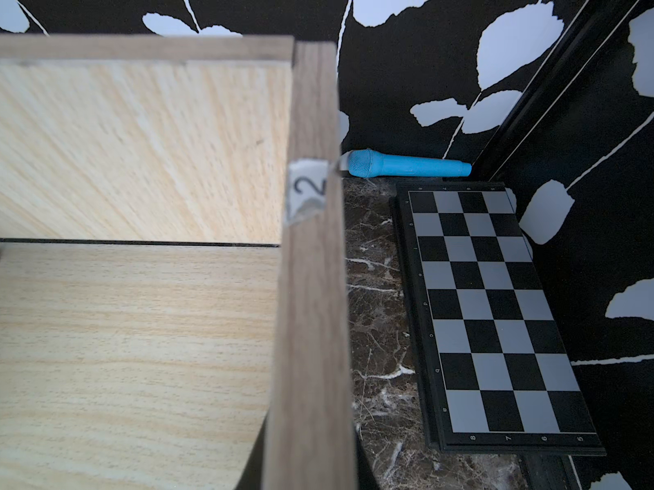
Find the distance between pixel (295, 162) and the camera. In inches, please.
2.7 in
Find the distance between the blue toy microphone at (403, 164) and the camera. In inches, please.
20.3 in
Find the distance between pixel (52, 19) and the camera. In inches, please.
11.8 in
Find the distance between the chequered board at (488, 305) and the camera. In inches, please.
15.3 in
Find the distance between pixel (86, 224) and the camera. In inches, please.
5.1 in
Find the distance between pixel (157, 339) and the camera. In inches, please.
5.7 in
